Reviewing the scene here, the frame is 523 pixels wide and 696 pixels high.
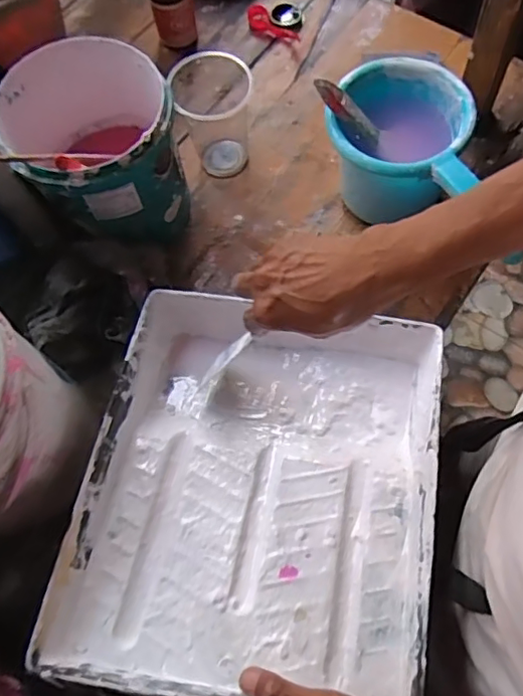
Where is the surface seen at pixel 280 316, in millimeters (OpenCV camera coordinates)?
(13, -22, 392)

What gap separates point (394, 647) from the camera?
43.8 cm

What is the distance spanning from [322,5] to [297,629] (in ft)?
2.584

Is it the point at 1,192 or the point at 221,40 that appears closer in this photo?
the point at 1,192

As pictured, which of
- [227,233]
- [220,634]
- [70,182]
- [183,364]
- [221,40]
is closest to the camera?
[220,634]

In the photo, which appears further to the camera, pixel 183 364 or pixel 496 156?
pixel 496 156

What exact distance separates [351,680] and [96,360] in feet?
1.272

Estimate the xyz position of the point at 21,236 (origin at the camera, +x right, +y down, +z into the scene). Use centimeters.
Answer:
(-24.2, -11.2, 60.0)

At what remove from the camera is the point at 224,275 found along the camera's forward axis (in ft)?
2.174

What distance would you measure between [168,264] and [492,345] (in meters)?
1.008

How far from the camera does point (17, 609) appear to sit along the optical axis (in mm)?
546

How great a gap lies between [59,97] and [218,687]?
578 millimetres

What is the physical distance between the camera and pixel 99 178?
0.529 m

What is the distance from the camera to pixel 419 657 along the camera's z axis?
404mm

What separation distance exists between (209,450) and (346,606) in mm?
184

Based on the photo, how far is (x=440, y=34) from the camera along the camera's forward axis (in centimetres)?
77.2

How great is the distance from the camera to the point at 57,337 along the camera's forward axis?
59.5 centimetres

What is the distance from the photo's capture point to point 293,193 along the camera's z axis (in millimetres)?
688

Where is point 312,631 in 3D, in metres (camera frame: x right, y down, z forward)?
(0.040, 0.224, 0.446)

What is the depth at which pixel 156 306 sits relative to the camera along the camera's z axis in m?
0.582

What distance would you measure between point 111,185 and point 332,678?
18.13 inches

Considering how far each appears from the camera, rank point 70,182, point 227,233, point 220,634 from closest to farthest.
point 220,634 < point 70,182 < point 227,233

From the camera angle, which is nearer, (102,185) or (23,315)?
(102,185)
